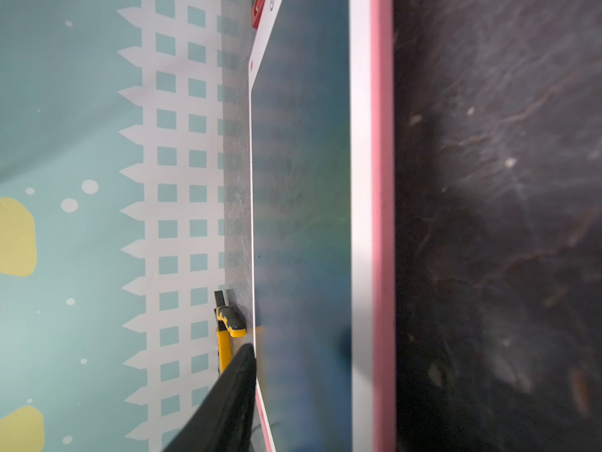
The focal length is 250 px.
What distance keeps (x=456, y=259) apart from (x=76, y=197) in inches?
20.47

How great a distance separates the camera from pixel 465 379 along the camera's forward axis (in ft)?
0.21

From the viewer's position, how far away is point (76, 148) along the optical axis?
40.0 cm

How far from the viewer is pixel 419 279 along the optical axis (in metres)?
0.07

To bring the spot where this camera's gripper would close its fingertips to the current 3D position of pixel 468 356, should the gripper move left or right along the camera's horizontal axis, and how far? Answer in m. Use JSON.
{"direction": "right", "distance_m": 0.038}

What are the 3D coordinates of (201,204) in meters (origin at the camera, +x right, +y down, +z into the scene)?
(-0.188, -0.038, 0.484)

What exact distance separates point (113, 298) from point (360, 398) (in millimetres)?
494

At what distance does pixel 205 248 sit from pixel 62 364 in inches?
10.31

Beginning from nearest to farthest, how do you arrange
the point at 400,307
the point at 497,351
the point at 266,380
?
the point at 497,351, the point at 400,307, the point at 266,380

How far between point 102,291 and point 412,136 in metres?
0.52

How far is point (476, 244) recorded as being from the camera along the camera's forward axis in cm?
5.9

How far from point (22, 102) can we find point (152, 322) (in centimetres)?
36.3

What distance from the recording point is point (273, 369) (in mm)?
159

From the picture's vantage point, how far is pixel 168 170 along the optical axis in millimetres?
456

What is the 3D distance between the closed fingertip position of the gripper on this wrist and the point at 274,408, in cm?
8.8

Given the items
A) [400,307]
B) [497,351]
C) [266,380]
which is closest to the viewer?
[497,351]

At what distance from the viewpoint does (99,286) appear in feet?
1.39

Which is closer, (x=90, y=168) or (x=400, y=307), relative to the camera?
(x=400, y=307)

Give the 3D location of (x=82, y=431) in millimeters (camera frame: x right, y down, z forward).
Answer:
(-353, 310, 429)

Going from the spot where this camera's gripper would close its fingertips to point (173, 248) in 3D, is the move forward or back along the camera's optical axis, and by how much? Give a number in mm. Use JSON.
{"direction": "forward", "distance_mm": 371}

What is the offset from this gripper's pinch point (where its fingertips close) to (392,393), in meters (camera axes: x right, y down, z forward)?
(0.021, -0.006, -0.029)

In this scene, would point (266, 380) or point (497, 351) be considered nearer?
point (497, 351)

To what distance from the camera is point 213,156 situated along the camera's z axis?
19.17 inches

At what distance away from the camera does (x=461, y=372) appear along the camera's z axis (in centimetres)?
6.4

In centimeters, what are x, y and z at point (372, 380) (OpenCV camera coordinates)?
(1.9, 3.7, 6.6)

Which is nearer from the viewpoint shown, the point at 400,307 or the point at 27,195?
the point at 400,307

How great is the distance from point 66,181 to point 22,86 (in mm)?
132
